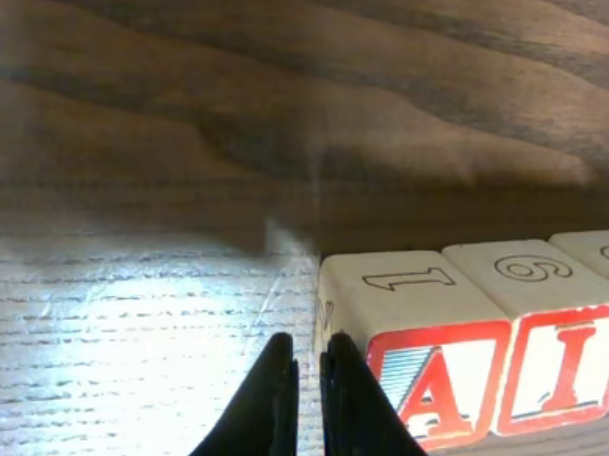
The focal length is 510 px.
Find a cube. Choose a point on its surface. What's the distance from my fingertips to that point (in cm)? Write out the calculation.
Where the fingertips would meet: at (300, 362), depth ≈ 9.5 cm
Cube: at (429, 328), depth ≈ 9.1 cm
Ahead = object depth - fingertip depth = 9.1 - 9.5 = -0.4 cm
Right of the fingertips ≈ 2.3 cm
Down from the fingertips ≈ -0.8 cm
Total distance = sqrt(ahead^2 + right^2 + down^2) = sqrt((-0.4)^2 + 2.3^2 + (-0.8)^2) = 2.5 cm
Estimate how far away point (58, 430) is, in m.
0.11
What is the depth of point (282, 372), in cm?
8.0
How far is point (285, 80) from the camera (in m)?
0.10
